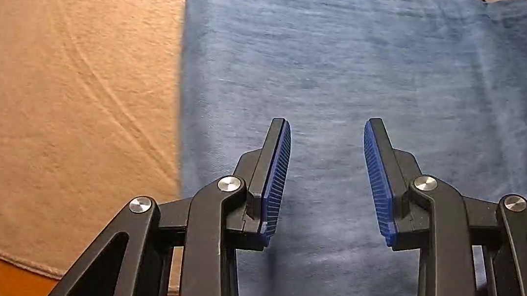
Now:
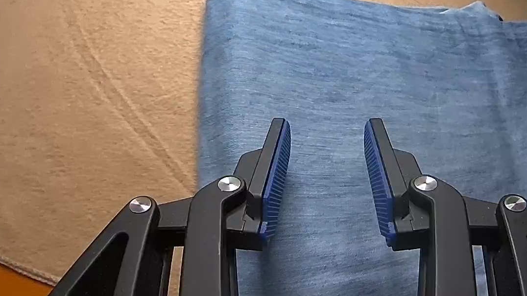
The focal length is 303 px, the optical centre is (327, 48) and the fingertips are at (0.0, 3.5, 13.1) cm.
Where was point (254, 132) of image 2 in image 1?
[227, 118]
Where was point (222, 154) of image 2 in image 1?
[199, 141]
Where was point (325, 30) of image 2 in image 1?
[300, 20]
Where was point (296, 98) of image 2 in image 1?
[269, 85]
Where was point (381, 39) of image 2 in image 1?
[357, 26]
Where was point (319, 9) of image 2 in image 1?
[293, 0]
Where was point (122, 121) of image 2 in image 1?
[110, 117]
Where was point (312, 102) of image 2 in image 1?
[285, 90]
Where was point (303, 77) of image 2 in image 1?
[276, 66]
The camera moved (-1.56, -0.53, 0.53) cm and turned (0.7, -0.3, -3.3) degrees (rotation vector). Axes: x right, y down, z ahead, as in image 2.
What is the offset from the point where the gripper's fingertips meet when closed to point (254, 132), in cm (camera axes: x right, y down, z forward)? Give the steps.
Match in image 1: (227, 118)
Lens distortion: too large to triangulate
Depth by eye ≈ 14.7 cm
Right of the camera ≈ -3.7 cm
Down from the camera ≈ 4.3 cm
From the fingertips = (right, down, depth) - fingertips = (-3.7, 4.3, 14.7) - (0.0, 3.5, 13.1) = (-3.7, 0.8, 1.6) cm
Between the fingers? maybe
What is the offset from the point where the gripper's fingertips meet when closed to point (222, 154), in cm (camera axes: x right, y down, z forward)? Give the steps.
Match in image 1: (199, 141)
Lens distortion: too large to triangulate
Depth by eye ≈ 13.6 cm
Right of the camera ≈ -5.2 cm
Down from the camera ≈ 5.3 cm
From the fingertips = (right, down, depth) - fingertips = (-5.2, 5.3, 13.6) - (0.0, 3.5, 13.1) = (-5.2, 1.8, 0.5) cm
Between the fingers? no
